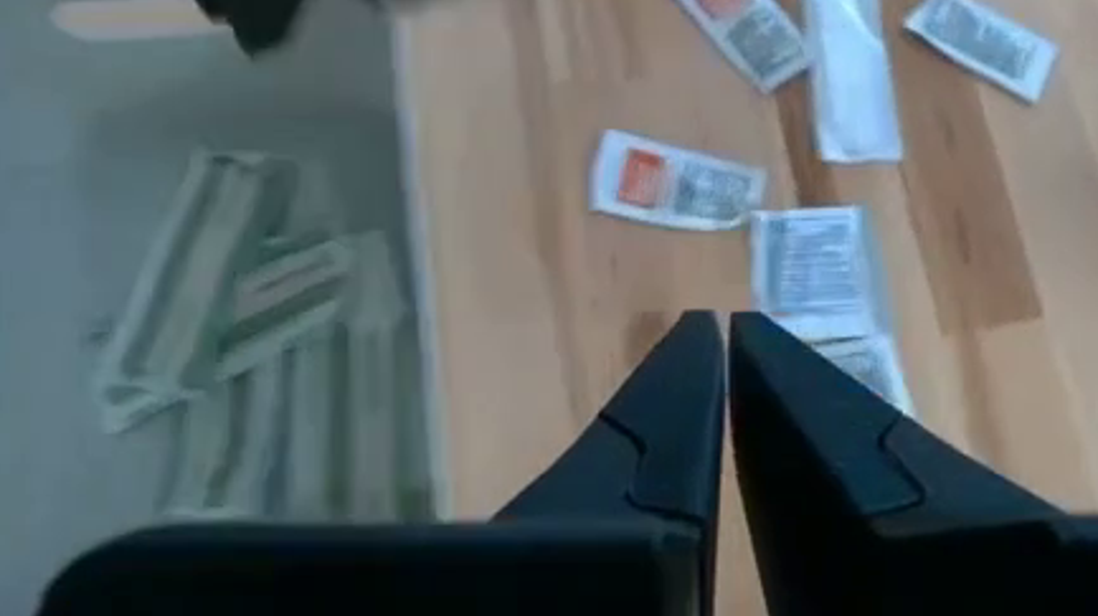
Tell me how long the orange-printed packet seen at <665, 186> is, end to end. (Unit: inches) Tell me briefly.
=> 2.5 inches end to end.
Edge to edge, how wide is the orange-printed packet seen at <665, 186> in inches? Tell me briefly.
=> Just about 1.2 inches.
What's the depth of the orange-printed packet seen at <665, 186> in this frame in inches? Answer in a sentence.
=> The depth is 12.2 inches.
